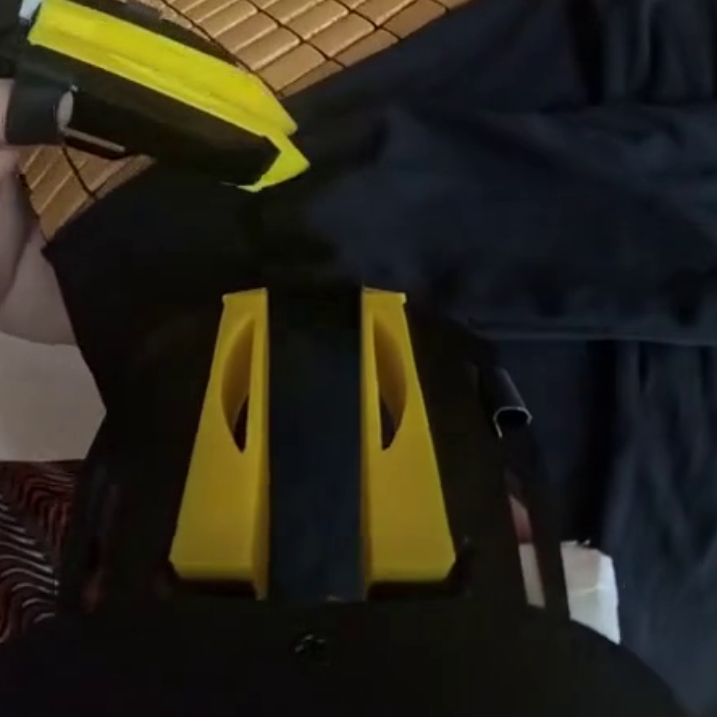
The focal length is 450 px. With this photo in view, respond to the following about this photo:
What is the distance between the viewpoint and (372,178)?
170mm

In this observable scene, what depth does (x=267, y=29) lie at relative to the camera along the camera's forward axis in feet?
0.693

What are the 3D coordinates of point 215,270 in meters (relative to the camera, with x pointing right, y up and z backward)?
(-0.060, 0.036, -0.180)

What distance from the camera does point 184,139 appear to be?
4.36 inches

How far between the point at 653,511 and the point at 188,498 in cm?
16.3

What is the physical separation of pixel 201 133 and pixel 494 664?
0.133 m

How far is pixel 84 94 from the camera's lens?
9.1 cm

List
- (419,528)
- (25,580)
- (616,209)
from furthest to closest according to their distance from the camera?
(25,580), (616,209), (419,528)

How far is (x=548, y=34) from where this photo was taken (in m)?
0.196

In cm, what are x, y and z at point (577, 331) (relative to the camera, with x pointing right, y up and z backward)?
(7.9, 0.8, -15.4)

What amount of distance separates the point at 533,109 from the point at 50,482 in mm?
458

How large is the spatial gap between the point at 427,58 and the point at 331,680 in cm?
24.4

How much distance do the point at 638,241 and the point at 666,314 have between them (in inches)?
1.23

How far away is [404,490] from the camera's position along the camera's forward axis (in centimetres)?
7.3

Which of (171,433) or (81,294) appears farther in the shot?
(81,294)

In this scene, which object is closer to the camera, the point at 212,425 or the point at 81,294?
the point at 212,425

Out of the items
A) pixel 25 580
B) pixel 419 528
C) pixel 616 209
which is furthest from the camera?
pixel 25 580

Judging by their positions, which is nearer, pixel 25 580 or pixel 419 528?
pixel 419 528

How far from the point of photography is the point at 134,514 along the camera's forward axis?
0.065m

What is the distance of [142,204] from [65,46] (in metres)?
0.105

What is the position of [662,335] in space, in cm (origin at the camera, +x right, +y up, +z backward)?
(11.4, 0.5, -14.9)

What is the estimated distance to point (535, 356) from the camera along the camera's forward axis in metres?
0.158

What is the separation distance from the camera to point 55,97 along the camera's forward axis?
8.9 cm
